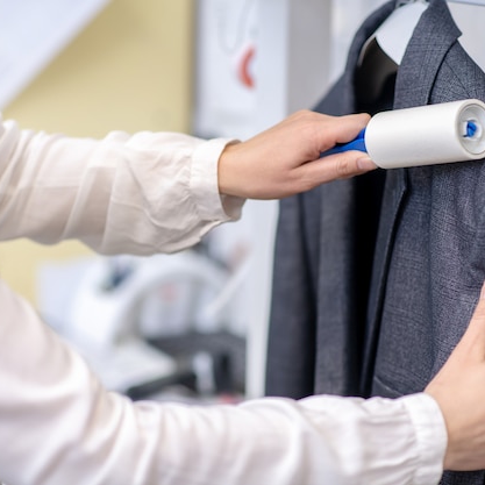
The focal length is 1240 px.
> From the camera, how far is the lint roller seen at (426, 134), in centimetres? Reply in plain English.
About 96.5 centimetres from the camera.
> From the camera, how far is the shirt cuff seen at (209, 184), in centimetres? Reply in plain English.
About 117.6 centimetres from the camera.
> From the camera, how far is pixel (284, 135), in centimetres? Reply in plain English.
About 112.7 centimetres from the camera.
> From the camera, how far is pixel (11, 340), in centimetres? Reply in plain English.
About 87.3 centimetres from the camera.
